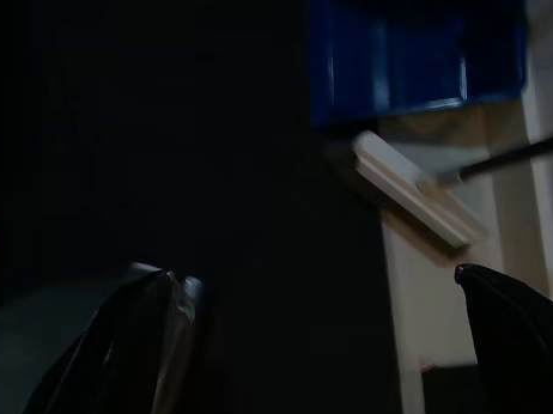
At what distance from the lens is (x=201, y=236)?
22.93 inches

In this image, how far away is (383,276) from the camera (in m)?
0.605

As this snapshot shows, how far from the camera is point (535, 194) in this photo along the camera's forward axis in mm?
552

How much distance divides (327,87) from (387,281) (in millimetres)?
251

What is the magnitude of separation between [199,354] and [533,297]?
532 mm

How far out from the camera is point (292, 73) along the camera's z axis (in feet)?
1.975

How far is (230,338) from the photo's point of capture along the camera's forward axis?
581 mm

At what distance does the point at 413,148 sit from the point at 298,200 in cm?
16.2

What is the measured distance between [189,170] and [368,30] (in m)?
0.286

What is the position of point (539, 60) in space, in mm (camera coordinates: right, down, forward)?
(288, -161, 537)

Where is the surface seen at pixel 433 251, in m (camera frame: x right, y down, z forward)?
(0.197, 0.057, 0.614)

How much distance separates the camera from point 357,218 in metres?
0.606

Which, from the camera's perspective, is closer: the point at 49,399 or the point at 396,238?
the point at 49,399

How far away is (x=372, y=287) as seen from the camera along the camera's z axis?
23.72 inches

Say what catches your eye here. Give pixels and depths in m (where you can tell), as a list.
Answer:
- power strip (415, 205): 0.549 m
- black mat (188, 103)

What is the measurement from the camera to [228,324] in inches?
22.88

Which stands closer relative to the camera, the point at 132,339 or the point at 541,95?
the point at 132,339
